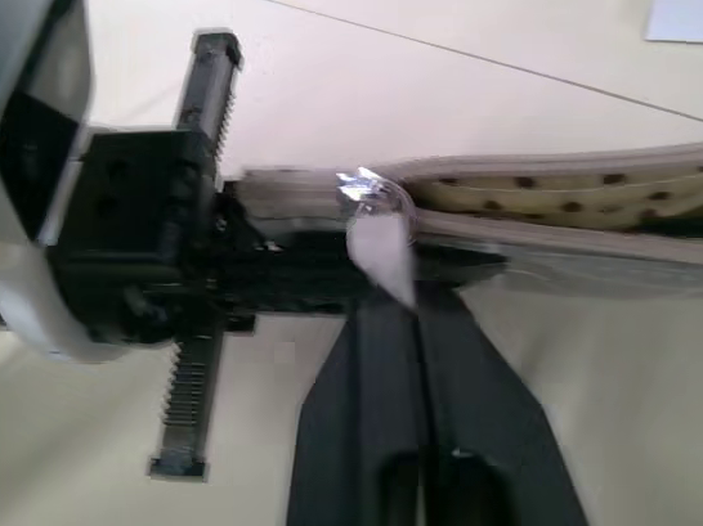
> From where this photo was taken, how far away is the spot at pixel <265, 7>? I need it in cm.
40 cm.
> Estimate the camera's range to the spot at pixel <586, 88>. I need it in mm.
259 mm.
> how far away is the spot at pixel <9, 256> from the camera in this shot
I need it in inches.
4 in.
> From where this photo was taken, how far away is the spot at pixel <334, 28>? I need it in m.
0.36 m.
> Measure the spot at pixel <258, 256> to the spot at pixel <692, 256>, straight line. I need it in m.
0.09 m.
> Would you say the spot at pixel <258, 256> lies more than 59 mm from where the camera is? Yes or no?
Yes.
